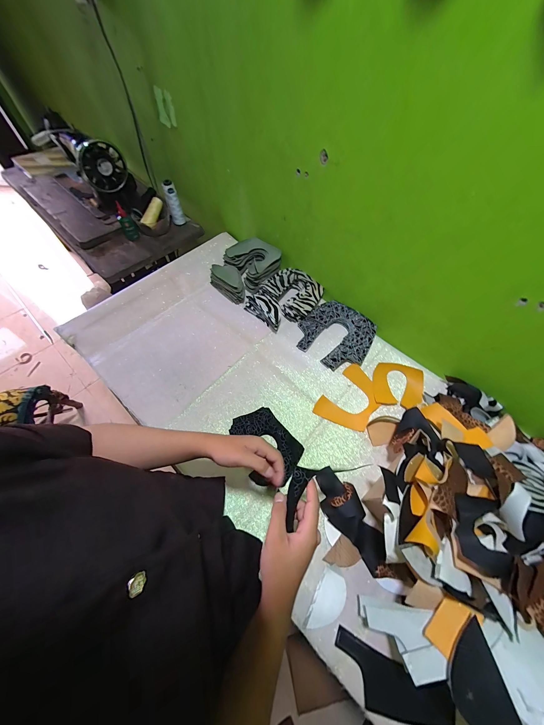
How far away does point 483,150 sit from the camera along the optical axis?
35.5 cm

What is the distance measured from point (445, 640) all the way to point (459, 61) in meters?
0.76

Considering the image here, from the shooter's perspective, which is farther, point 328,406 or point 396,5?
point 328,406

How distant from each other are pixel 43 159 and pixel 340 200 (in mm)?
1429

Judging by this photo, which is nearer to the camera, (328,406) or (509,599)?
(509,599)

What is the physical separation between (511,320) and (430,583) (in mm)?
461

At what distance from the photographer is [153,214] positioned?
2.887 feet

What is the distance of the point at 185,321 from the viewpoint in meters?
0.71

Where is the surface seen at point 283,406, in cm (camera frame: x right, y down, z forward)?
(2.8, 10.8, 60.1)

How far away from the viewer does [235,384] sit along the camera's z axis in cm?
62.5

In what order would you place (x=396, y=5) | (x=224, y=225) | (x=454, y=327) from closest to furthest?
(x=396, y=5)
(x=454, y=327)
(x=224, y=225)

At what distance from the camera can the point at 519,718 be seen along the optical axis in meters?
0.28

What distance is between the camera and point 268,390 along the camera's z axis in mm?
618

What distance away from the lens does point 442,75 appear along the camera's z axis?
34.4 centimetres

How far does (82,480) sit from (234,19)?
87.8 cm

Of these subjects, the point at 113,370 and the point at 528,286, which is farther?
the point at 113,370

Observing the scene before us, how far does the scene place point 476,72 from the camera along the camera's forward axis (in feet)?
1.05

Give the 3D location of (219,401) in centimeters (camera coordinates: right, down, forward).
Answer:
(-12.9, 9.4, 60.4)

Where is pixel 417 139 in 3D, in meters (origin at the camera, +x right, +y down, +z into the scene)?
(0.235, -0.360, 0.402)

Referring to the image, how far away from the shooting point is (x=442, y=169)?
39.9 centimetres

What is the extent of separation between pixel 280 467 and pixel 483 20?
616mm

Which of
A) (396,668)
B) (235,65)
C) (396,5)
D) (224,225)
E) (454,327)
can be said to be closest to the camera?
(396,5)

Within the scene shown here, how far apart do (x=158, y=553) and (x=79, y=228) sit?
44.26 inches
